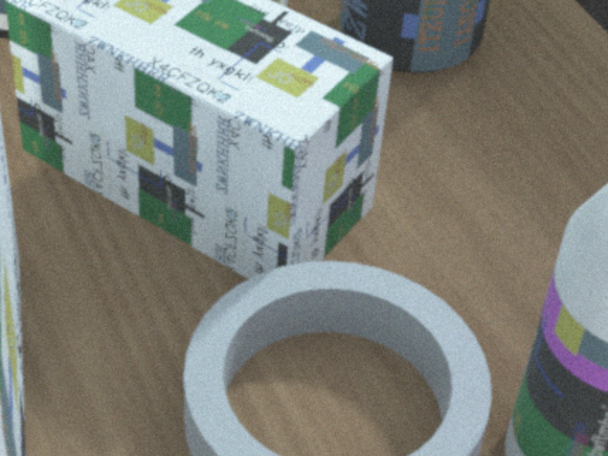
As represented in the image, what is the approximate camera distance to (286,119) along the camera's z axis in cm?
47.2

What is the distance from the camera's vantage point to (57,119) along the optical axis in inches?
21.10

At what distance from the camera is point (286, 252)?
50.0 centimetres

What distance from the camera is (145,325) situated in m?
0.507

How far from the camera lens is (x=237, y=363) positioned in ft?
1.613

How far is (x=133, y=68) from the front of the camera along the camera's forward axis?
1.601ft

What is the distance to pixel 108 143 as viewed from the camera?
0.525 m

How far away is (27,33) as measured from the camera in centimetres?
51.3

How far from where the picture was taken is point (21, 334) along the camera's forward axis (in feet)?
1.640
